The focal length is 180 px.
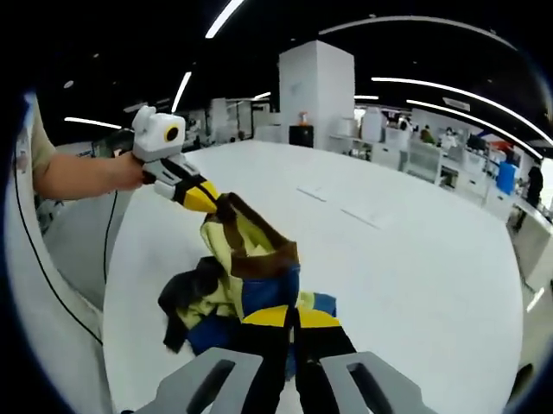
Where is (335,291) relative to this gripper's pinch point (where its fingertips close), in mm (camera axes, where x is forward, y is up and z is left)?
(112, -44, -59)

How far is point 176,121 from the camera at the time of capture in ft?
0.66

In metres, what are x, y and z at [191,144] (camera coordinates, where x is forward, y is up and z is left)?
(4.532, 2.260, 2.778)

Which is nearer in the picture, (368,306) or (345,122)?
(368,306)

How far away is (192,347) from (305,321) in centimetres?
16.9

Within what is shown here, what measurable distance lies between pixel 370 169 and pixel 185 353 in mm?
921

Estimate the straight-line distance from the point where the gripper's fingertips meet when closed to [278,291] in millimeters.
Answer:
17

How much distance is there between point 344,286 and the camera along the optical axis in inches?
9.67

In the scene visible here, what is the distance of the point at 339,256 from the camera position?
30.2 cm

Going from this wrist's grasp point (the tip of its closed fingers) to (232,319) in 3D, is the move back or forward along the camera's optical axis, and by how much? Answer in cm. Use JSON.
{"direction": "forward", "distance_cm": 5.6}

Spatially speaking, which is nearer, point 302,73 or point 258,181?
point 258,181

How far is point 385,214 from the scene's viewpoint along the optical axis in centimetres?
42.2

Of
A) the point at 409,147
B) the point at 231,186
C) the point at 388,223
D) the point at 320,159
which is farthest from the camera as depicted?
the point at 409,147

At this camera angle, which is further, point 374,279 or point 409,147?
point 409,147

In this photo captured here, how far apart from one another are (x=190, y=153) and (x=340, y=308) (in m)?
1.78

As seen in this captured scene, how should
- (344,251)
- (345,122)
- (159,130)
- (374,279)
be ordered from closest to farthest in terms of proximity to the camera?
(159,130), (374,279), (344,251), (345,122)

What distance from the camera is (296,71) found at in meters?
2.42

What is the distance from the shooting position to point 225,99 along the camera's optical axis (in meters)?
4.80

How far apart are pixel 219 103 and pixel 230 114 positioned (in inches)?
21.69

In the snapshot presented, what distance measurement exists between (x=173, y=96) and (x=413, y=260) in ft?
22.47

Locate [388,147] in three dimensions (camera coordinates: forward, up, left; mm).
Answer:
(1873, 903, -1261)

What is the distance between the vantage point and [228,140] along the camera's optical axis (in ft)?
17.75

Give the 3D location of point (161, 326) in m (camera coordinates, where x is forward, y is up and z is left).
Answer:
(0.176, -0.144, 0.170)

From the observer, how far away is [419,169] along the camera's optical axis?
162.0cm

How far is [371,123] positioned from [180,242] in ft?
8.27

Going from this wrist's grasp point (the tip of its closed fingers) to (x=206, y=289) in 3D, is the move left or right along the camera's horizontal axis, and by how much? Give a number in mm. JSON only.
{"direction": "left", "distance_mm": 102}

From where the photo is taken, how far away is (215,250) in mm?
185
